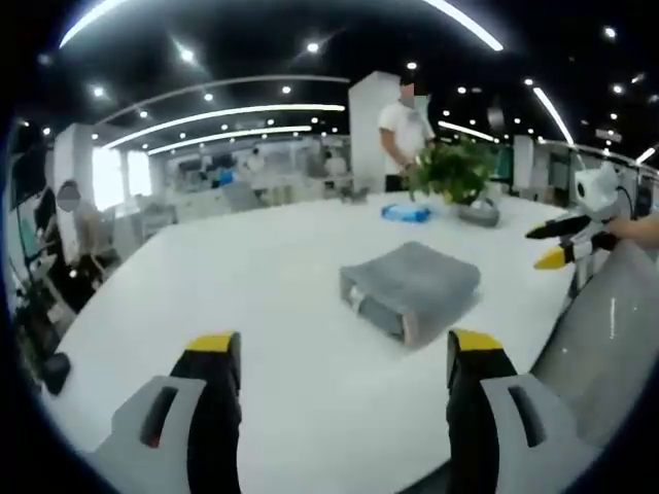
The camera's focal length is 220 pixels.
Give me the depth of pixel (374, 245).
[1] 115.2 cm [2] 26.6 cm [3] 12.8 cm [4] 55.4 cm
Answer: 4
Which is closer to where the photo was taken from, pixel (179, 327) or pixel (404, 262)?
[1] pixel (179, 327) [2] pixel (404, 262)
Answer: 1
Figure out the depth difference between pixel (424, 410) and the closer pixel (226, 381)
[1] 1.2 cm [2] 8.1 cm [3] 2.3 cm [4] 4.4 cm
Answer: 2
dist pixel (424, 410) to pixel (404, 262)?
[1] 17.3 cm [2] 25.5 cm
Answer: 2
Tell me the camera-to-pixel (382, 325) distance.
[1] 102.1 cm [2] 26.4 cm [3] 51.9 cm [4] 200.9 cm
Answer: 2
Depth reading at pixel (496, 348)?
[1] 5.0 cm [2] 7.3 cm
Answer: 2
